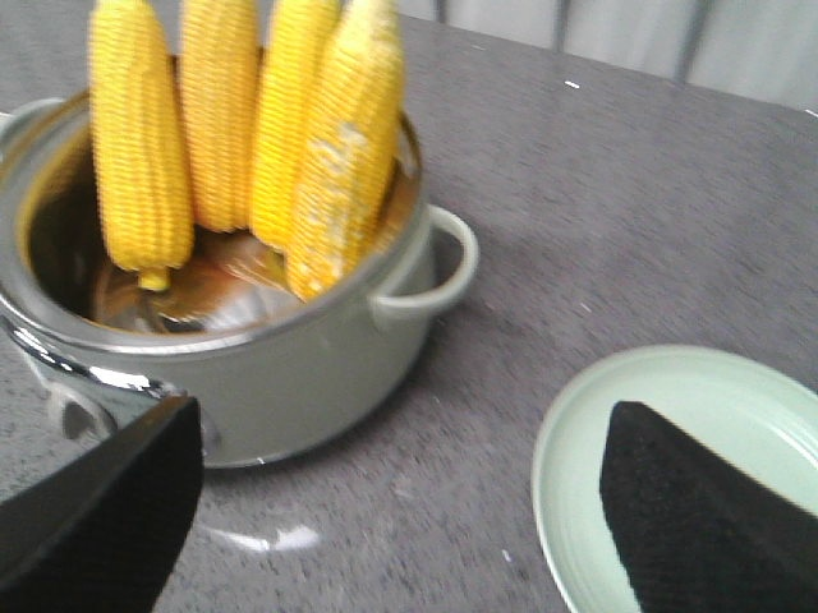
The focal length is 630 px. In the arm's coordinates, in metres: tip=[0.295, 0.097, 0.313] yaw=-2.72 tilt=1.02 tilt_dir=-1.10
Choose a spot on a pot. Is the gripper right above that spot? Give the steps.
Pot: pixel (283, 373)
Going straight down, the gripper lands: below the image
Offset right in the image ≈ -0.067 m
Offset up in the image ≈ 0.099 m
Image right, in the arm's axes = (cos(yaw), sin(yaw)) = (cos(-2.72), sin(-2.72)) = (-0.912, -0.409)
Image up, in the arm's axes = (-sin(yaw), cos(yaw)) = (0.409, -0.912)
Move = offset right * image right + offset up * image up = -0.067 * (-0.912, -0.409) + 0.099 * (0.409, -0.912) = (0.102, -0.063) m
Goal = tip + move = (0.295, 0.097) + (0.102, -0.063) = (0.397, 0.034) m
Distance to move = sqrt(0.102^2 + (-0.063)^2) = 0.120 m
Lined up (within 0.02 m)? 0.120 >= 0.02, so no
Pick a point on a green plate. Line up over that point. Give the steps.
Green plate: pixel (748, 411)
Going straight down, the gripper lands: below the image
Offset right in the image ≈ 0.188 m
Offset up in the image ≈ 0.124 m
Image right, in the arm's axes = (cos(yaw), sin(yaw)) = (cos(-2.72), sin(-2.72)) = (-0.912, -0.409)
Image up, in the arm's axes = (-sin(yaw), cos(yaw)) = (0.409, -0.912)
Move = offset right * image right + offset up * image up = 0.188 * (-0.912, -0.409) + 0.124 * (0.409, -0.912) = (-0.121, -0.190) m
Goal = tip + move = (0.295, 0.097) + (-0.121, -0.190) = (0.174, -0.093) m
Distance to move = sqrt((-0.121)^2 + (-0.190)^2) = 0.225 m
Lined up before moving (within 0.02 m)? 0.225 >= 0.02, so no
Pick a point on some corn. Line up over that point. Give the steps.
Corn: pixel (143, 184)
Going straight down, the gripper lands: below the image
Offset right in the image ≈ -0.161 m
Offset up in the image ≈ 0.218 m
Image right, in the arm's axes = (cos(yaw), sin(yaw)) = (cos(-2.72), sin(-2.72)) = (-0.912, -0.409)
Image up, in the arm's axes = (-sin(yaw), cos(yaw)) = (0.409, -0.912)
Move = offset right * image right + offset up * image up = -0.161 * (-0.912, -0.409) + 0.218 * (0.409, -0.912) = (0.236, -0.133) m
Goal = tip + move = (0.295, 0.097) + (0.236, -0.133) = (0.531, -0.036) m
Distance to move = sqrt(0.236^2 + (-0.133)^2) = 0.271 m
Lined up before moving (within 0.02 m)? 0.271 >= 0.02, so no
